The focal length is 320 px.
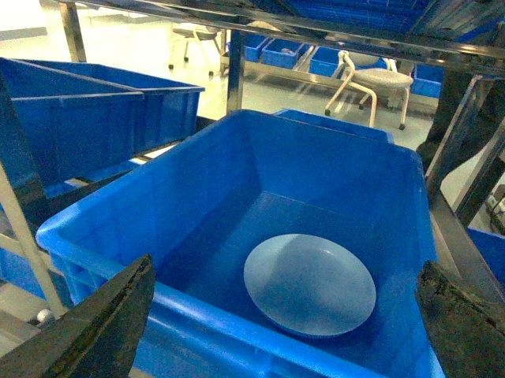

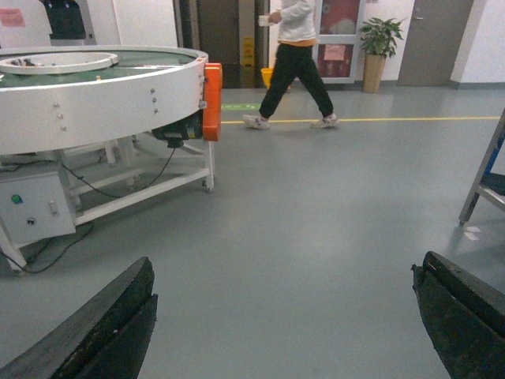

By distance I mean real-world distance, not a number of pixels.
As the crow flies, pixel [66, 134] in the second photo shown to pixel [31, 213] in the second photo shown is 16.4 inches.
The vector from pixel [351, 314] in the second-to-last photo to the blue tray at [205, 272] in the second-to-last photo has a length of 8.3 inches.
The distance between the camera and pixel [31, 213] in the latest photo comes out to 53.4 inches.
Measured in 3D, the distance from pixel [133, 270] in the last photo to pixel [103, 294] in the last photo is 0.4 inches.
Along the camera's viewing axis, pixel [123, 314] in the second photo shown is 3.2 inches out.
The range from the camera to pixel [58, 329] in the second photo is 2.8 inches.
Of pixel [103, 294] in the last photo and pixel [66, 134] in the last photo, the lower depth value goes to pixel [103, 294] in the last photo.
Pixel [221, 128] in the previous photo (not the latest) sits 20.6 inches from the camera.
